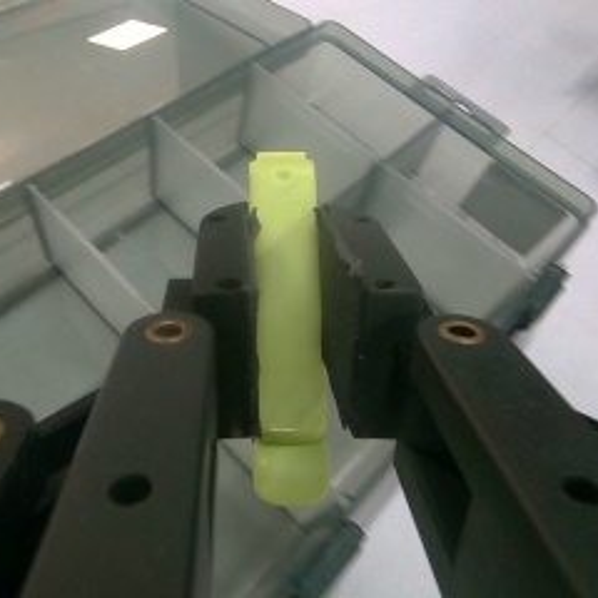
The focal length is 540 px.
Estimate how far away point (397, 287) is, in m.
0.084
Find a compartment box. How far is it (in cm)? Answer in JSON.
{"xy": [98, 265], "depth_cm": 15.5}
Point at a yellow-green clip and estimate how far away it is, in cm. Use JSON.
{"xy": [287, 315], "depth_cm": 10.8}
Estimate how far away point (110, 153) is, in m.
0.180
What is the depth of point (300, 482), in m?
0.105
